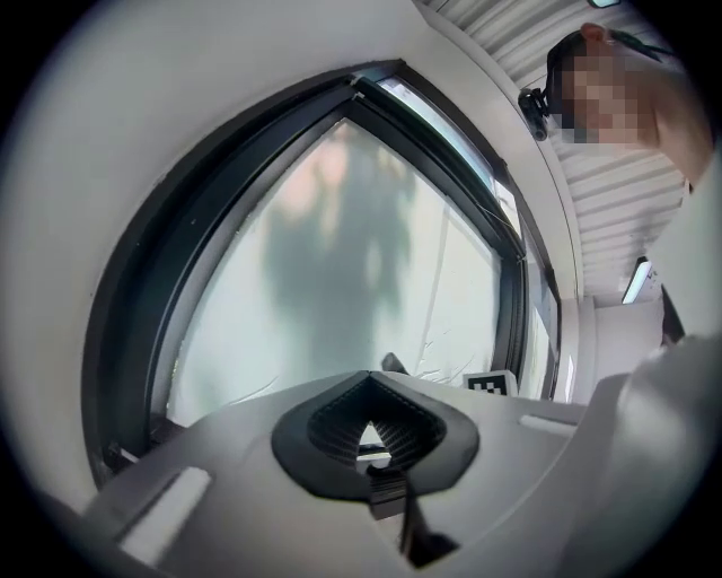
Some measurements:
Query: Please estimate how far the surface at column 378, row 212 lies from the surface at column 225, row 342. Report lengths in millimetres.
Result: 366 millimetres
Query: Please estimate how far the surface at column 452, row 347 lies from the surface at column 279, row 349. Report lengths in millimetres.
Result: 411 millimetres
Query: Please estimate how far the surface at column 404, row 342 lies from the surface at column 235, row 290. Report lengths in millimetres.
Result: 316 millimetres
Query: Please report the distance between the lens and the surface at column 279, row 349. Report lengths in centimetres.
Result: 22.9 centimetres
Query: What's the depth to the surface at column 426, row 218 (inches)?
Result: 16.8 inches
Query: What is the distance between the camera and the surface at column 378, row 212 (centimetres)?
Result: 35.1 centimetres
